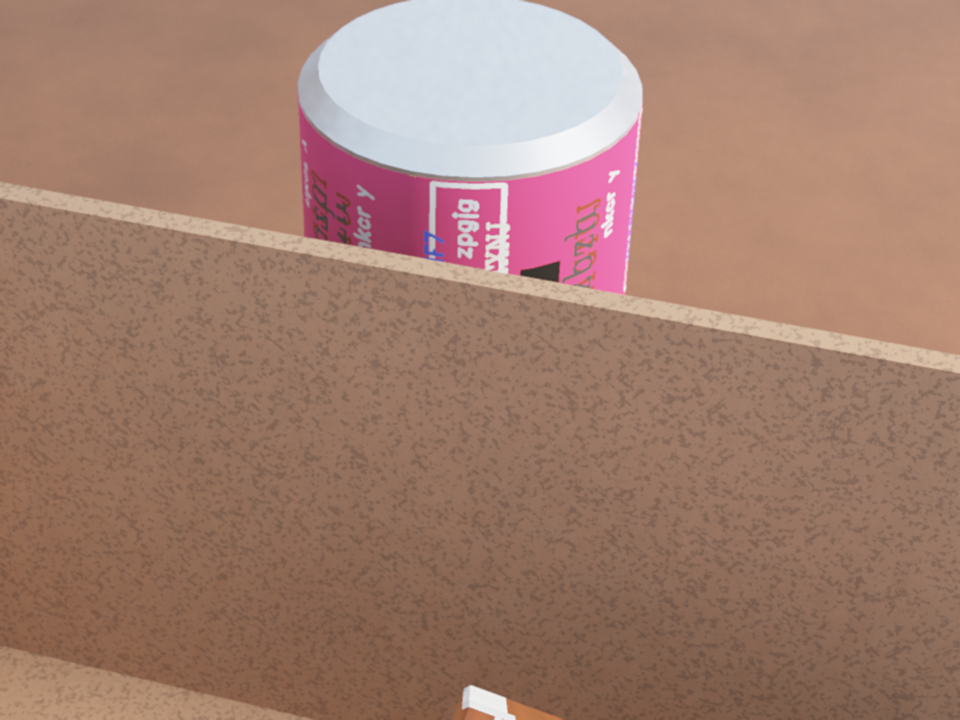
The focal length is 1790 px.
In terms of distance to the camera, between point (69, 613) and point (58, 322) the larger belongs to point (69, 613).
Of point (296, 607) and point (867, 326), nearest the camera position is point (296, 607).
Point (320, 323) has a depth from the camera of 303 mm.
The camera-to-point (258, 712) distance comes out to 369 mm.
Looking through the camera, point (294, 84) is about 578 mm away.
